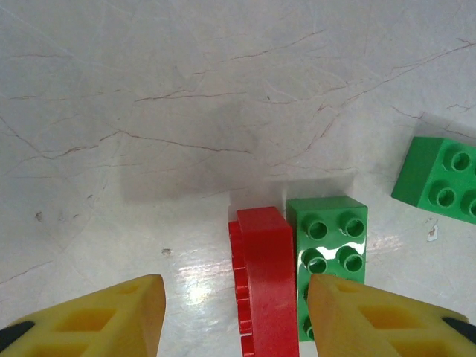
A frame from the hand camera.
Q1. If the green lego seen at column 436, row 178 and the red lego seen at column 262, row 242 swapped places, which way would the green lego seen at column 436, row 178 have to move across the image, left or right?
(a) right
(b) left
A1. b

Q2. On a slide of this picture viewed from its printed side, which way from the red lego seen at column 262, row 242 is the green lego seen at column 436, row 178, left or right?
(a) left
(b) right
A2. b

